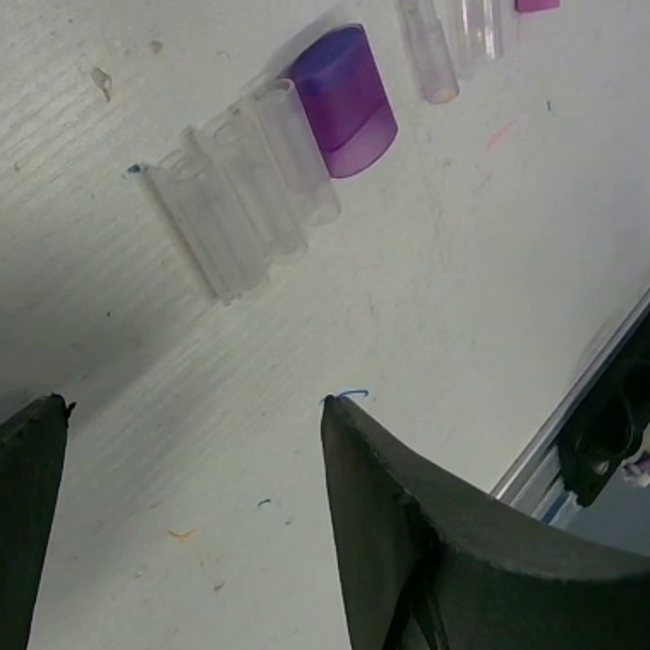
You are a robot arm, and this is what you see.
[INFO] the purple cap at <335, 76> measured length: 0.034 meters
